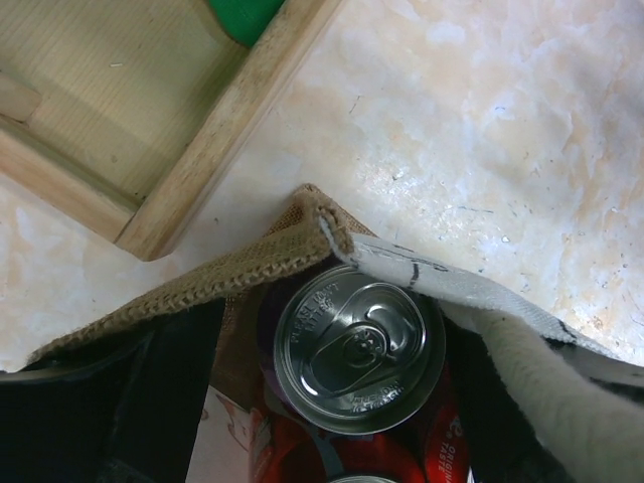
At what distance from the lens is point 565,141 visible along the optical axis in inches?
10.01

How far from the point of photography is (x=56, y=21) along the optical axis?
0.641 feet

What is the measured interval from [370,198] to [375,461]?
0.15 metres

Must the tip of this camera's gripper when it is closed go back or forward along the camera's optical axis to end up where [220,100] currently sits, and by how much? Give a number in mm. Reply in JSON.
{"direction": "forward", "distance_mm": 20}

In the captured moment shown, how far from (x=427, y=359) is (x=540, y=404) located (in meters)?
0.05

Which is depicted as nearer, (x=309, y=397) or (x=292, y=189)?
(x=309, y=397)

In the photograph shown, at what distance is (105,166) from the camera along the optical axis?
20.4 centimetres

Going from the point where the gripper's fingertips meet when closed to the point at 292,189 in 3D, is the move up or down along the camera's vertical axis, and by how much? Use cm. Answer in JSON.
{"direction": "up", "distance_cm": 4.9}

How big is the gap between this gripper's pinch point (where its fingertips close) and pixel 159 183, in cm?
8.8

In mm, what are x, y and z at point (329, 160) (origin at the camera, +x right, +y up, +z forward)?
(1, 47, 229)

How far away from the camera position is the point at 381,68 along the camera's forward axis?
0.757 feet

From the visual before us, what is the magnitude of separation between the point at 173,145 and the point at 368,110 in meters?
0.11

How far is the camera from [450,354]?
13.0 cm

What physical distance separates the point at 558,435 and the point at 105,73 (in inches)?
9.37

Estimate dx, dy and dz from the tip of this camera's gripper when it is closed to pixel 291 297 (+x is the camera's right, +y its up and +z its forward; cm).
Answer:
(-1.1, 0.3, -3.8)

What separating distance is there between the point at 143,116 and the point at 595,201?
0.935 feet

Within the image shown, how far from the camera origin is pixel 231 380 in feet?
0.70

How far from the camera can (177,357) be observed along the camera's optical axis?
0.352 feet

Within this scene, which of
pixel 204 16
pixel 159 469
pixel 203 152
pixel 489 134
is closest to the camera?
pixel 159 469

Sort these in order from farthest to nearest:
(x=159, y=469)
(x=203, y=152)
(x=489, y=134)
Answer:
(x=489, y=134), (x=203, y=152), (x=159, y=469)

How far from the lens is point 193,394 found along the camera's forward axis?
0.12 meters

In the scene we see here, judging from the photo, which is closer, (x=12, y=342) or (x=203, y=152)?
(x=203, y=152)

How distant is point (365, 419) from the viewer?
0.12m

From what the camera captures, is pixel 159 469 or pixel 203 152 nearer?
pixel 159 469

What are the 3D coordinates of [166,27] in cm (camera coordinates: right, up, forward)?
(-8.4, 11.2, 20.4)

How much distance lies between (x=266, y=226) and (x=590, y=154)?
0.714ft

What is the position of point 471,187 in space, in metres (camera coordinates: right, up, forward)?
(0.090, 0.034, 0.245)
